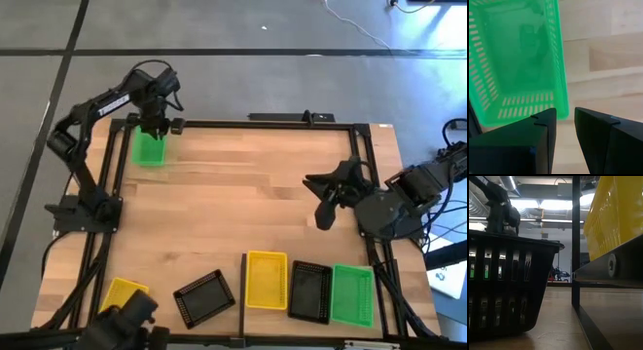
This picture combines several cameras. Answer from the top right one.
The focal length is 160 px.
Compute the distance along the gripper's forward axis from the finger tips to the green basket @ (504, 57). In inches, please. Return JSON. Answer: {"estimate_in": 4.8}
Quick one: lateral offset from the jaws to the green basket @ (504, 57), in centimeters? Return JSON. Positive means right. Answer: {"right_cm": -7.3}
